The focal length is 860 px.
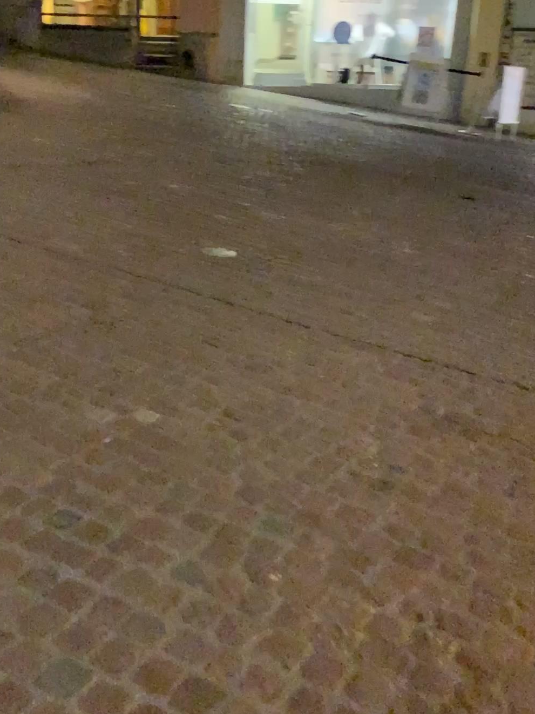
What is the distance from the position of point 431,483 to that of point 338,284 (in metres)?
2.05

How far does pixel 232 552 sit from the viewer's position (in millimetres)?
2143

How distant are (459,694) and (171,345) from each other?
1971 millimetres

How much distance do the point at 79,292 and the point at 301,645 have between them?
2404 mm

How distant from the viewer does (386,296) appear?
4.43 m

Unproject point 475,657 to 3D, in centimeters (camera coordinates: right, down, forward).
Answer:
(46, 66, 187)

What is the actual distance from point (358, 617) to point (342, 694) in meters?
0.26

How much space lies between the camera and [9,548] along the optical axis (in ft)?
6.68

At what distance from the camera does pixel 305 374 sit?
331 cm

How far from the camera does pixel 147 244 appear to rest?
476 centimetres

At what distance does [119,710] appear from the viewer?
1601 millimetres

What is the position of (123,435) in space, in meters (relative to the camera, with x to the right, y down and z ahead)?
(-0.45, 0.24, 2.65)

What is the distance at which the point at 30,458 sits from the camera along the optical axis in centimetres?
243

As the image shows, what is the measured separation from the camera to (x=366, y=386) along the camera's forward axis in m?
3.28

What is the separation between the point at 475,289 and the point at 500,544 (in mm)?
2704

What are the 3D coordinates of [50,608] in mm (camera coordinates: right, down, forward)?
(-478, 555, 1848)

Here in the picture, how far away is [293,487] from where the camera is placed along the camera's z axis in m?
2.49
